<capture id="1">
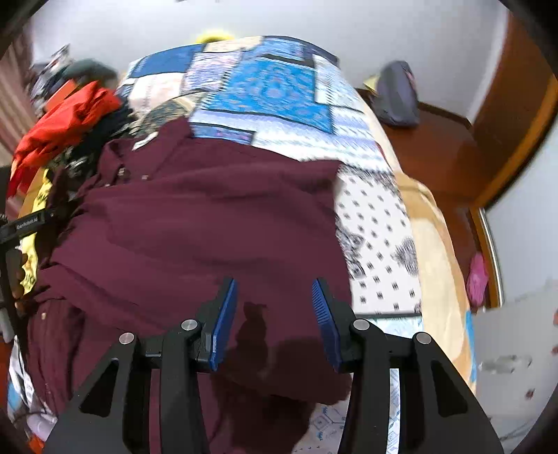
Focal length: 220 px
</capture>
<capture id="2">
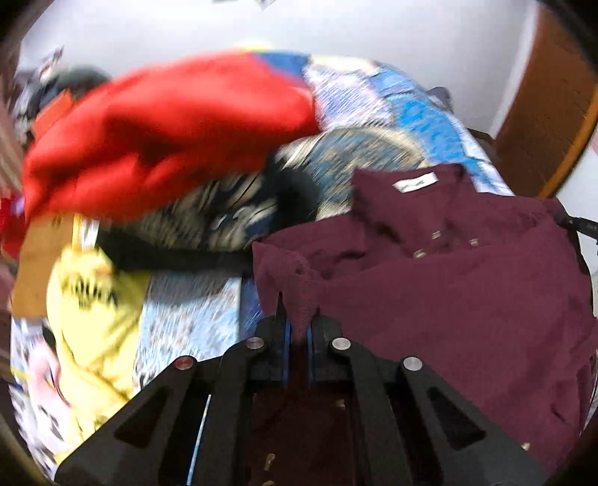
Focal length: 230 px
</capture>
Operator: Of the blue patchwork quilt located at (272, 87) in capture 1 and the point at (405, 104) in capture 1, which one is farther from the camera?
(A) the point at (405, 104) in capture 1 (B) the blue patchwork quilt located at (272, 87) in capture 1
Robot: A
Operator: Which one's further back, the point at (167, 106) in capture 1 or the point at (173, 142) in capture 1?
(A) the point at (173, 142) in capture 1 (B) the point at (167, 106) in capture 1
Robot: B
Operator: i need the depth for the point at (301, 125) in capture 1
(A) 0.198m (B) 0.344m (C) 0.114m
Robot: B
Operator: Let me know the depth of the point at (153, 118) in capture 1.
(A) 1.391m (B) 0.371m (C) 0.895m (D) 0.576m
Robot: B
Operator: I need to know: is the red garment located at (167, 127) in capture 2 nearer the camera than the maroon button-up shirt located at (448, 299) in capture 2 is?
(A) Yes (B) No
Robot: A
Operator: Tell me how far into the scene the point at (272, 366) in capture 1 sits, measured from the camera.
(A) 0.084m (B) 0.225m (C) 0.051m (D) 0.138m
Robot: D
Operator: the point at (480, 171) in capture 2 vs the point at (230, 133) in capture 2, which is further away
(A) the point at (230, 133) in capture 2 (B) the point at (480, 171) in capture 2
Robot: B
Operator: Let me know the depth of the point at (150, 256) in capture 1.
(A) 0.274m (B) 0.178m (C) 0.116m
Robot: B
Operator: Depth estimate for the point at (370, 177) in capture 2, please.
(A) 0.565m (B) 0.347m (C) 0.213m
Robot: C
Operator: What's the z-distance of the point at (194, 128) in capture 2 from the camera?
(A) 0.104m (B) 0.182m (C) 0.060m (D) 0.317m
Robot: A
